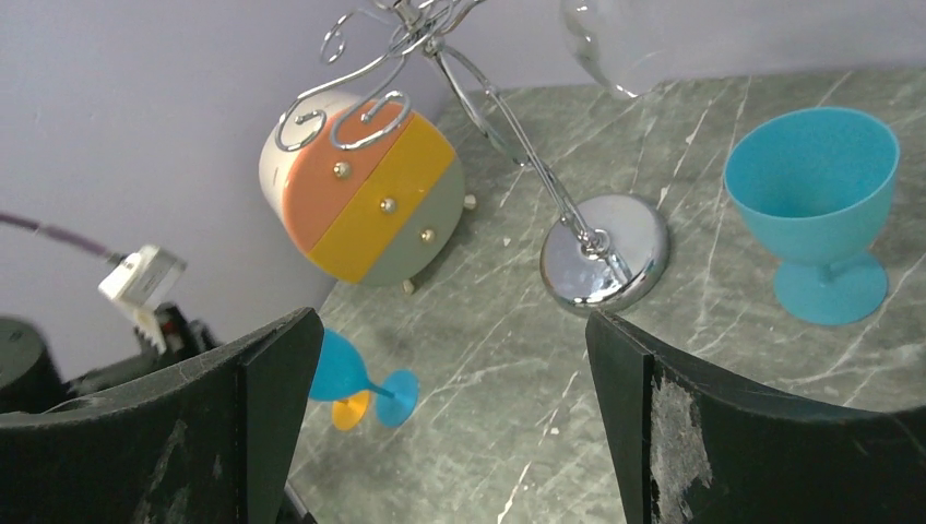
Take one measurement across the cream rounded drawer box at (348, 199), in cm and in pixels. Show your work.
Actual size ≈ 21.9 cm
Edges: (308, 256), (413, 111)
Size in the image = √((413 − 308)² + (256 − 111)²) = 179 px
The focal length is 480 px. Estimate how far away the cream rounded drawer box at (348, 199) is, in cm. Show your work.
Distance = focal length × actual size / size in the image = 480 × 21.9 / 179 = 58.7 cm
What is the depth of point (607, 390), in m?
0.125
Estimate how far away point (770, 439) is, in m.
0.058
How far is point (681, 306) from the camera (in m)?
0.451
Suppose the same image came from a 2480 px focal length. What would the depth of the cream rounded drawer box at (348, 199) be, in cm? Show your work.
Distance = focal length × actual size / size in the image = 2480 × 21.9 / 179 = 303.4 cm
